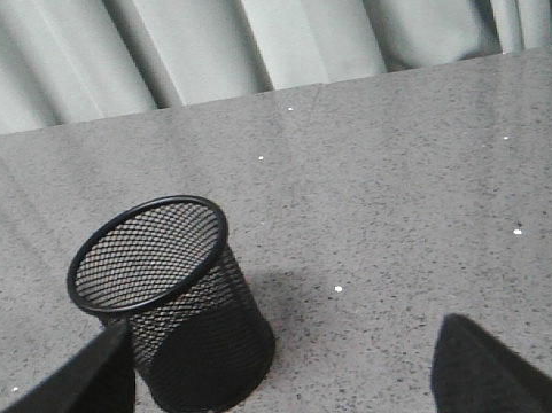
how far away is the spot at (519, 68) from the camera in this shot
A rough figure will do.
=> 20 in.
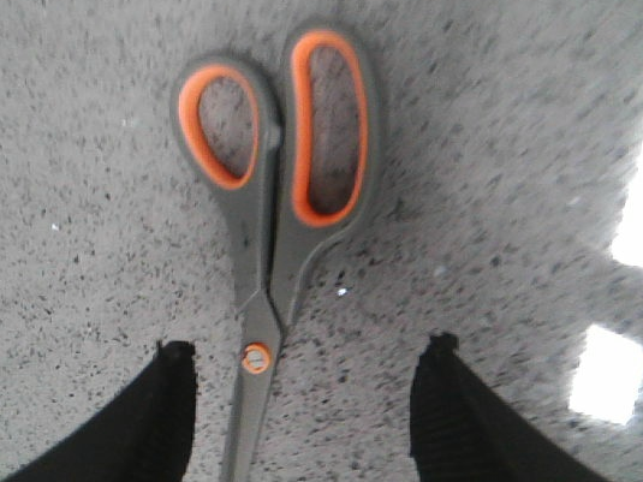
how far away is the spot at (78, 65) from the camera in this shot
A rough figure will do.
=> 9 in.
